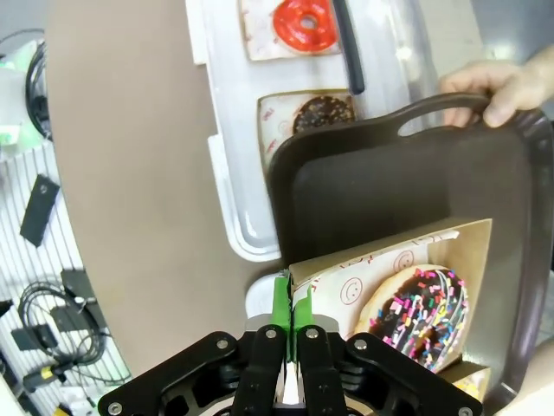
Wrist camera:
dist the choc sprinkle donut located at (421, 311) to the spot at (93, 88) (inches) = 18.8
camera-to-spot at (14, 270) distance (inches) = 21.7
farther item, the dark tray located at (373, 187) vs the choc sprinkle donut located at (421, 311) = dark tray
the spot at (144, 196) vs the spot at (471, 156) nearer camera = spot at (471, 156)
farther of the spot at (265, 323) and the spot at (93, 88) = spot at (93, 88)
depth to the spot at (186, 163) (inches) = 16.4
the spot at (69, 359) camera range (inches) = 23.6
